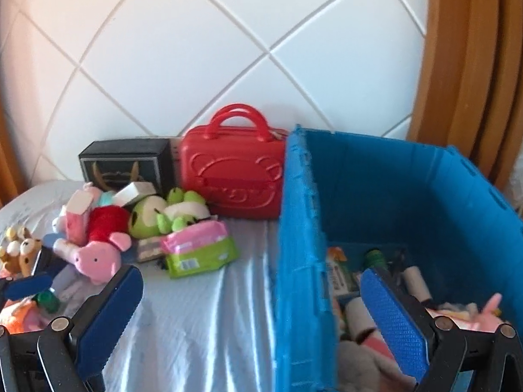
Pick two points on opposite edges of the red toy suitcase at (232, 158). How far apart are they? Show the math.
Physical span ~ 28.3 cm
Opposite edges: (227, 216), (237, 104)
Apparent span = sqrt((237 - 227)**2 + (216 - 104)**2) = 112 px
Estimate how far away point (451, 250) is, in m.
0.449
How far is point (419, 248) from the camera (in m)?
0.571
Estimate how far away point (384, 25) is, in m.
0.567
